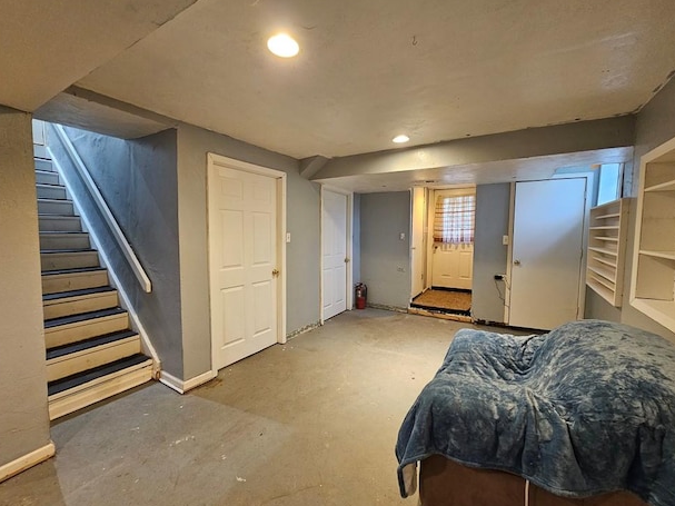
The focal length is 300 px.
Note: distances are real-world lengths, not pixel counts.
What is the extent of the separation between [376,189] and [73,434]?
4244 mm

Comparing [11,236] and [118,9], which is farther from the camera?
[11,236]

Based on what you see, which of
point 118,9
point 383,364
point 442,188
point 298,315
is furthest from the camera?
point 442,188

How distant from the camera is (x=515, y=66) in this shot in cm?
157

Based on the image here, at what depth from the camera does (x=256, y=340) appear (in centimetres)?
329

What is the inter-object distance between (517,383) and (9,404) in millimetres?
2845

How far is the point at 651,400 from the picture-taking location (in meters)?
1.07

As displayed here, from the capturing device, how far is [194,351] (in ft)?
8.43

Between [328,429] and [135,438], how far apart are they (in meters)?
1.27

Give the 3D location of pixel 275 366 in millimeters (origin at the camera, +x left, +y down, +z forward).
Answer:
(629, 1141, 2987)

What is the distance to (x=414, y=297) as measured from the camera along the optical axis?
18.6 feet

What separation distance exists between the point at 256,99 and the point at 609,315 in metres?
3.46

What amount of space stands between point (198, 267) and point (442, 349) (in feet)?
8.94

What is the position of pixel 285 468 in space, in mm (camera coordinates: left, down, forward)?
(301, 1238, 1702)

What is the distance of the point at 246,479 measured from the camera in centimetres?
162

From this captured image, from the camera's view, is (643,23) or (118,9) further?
(643,23)

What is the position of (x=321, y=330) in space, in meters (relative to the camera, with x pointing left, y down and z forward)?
(0.21, 1.06, 4.04)

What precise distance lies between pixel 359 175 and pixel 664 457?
10.0ft

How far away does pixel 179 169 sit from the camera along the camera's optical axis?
2.38 metres

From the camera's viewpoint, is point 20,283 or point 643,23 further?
point 20,283

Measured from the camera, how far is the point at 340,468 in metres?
1.71

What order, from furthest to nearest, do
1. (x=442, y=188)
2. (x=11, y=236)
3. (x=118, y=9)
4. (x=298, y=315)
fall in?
(x=442, y=188) → (x=298, y=315) → (x=11, y=236) → (x=118, y=9)

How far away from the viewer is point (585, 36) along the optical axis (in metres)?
1.33
